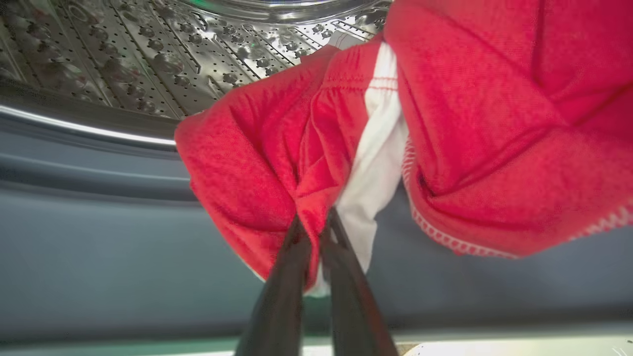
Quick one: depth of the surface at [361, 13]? Roughly 27.4 centimetres from the viewpoint.
